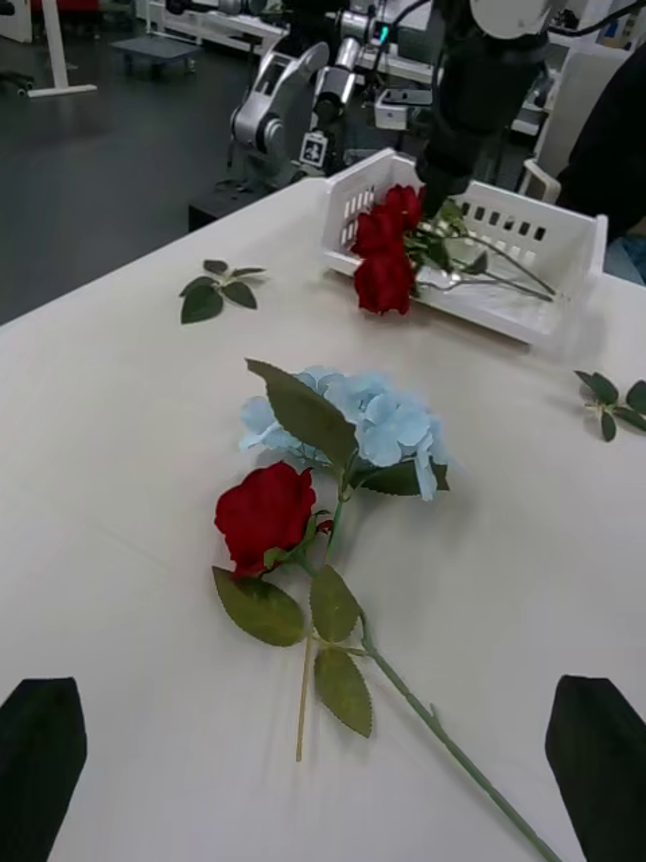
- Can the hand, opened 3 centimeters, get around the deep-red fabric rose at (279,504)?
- no
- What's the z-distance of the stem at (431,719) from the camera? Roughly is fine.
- 33 centimeters
